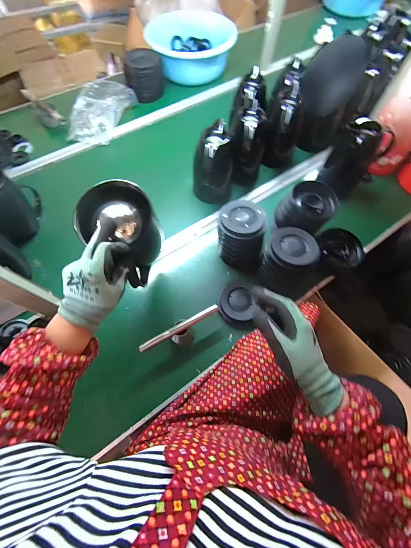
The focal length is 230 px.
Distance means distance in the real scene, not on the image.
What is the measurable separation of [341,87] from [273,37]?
517 millimetres

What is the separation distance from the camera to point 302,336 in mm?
329

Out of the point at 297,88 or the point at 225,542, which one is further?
the point at 297,88

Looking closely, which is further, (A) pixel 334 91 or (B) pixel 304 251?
(A) pixel 334 91

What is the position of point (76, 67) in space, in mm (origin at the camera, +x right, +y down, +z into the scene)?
(-678, -1082, 1229)

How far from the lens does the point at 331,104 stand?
743 mm

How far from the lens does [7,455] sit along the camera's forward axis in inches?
10.05

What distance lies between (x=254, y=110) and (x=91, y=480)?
859 millimetres

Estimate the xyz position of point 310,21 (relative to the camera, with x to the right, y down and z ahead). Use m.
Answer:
(0.684, -1.640, 1.519)

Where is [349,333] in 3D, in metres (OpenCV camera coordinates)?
(0.392, 0.163, 0.636)

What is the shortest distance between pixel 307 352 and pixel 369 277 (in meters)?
0.773

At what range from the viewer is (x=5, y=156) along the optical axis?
807mm

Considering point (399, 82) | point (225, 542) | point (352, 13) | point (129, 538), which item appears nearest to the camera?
point (129, 538)

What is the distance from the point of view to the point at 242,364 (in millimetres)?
477

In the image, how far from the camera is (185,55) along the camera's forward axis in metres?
0.962

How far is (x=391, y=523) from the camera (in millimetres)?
256

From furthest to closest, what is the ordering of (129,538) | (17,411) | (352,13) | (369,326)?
(352,13) > (369,326) > (17,411) > (129,538)

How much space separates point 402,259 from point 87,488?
3.289 ft

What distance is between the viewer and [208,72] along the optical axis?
1.000m

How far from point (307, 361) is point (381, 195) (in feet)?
2.800

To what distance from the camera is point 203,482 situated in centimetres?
23.4

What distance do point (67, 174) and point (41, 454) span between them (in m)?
0.872

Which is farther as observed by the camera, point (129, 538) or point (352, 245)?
point (352, 245)
